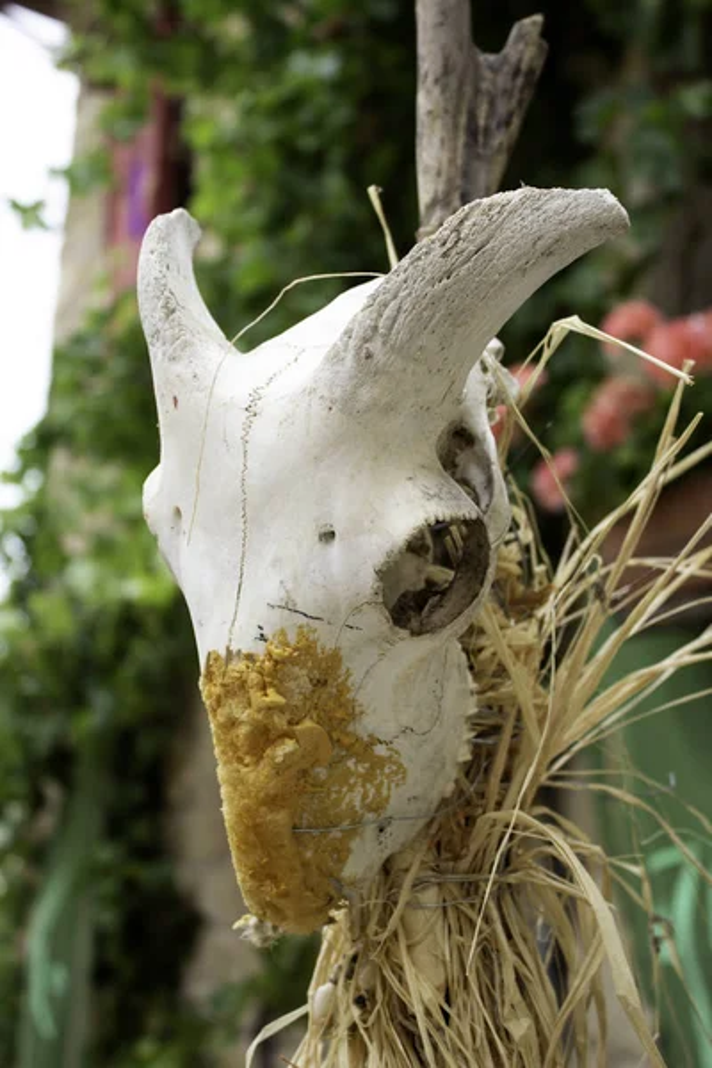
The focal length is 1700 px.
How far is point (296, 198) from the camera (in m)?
1.246
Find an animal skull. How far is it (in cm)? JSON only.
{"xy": [342, 531], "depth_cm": 52.5}
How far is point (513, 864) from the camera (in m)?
0.594
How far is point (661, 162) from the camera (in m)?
1.107
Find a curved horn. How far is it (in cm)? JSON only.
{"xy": [461, 292], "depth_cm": 51.1}
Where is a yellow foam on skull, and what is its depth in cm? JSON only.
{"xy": [294, 773], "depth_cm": 52.8}
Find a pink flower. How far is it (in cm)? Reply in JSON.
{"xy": [614, 412], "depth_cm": 99.3}
